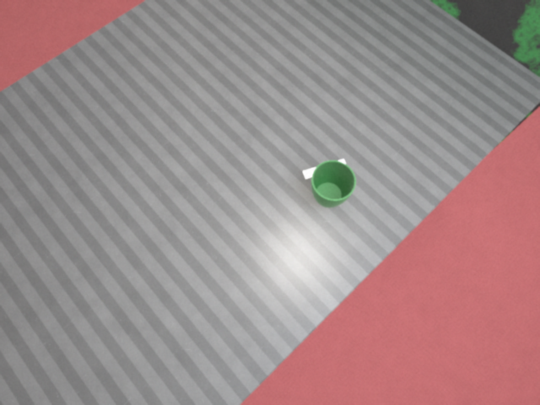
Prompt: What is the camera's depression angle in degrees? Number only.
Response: 69

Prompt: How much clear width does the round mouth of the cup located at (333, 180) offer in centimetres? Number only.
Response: 9

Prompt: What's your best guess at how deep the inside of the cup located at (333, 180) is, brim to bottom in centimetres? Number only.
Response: 8

